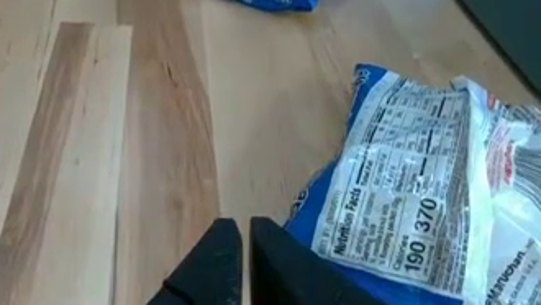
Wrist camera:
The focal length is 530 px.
estimated 3D distance, the blue-and-white packet at pixel [456, 213] to the spot at [320, 122] ... 102 millimetres
viewer distance to the blue-and-white packet at pixel [456, 213] ... 199 millimetres
the spot at [82, 107] observed depth ... 259 millimetres
